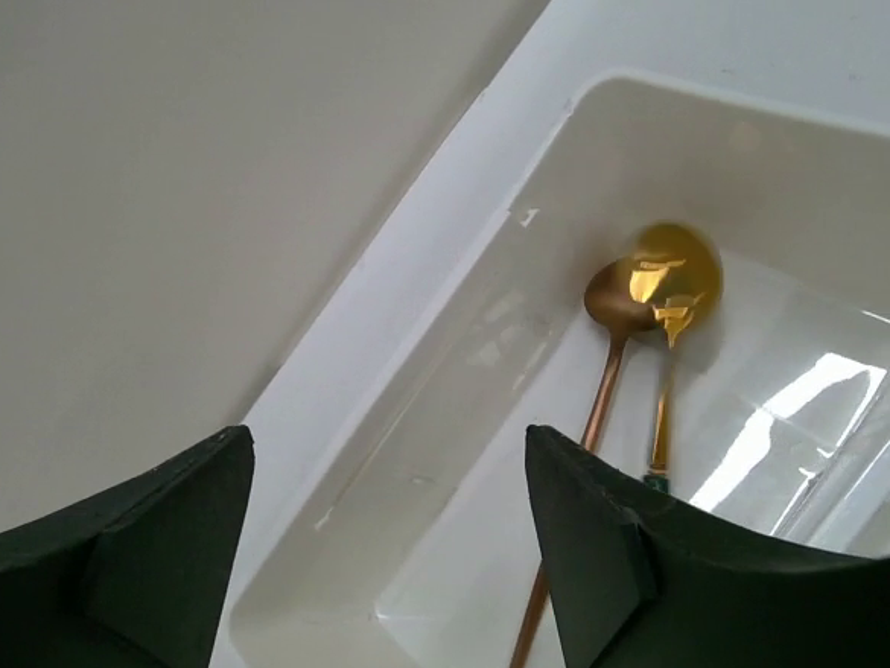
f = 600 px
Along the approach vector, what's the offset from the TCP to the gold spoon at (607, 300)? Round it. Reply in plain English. The approach-axis offset between the TCP and the gold spoon at (607, 300) is 11 cm.
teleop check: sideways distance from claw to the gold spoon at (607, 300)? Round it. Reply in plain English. Taken left-right from the claw, the gold spoon at (607, 300) is located 10 cm right.
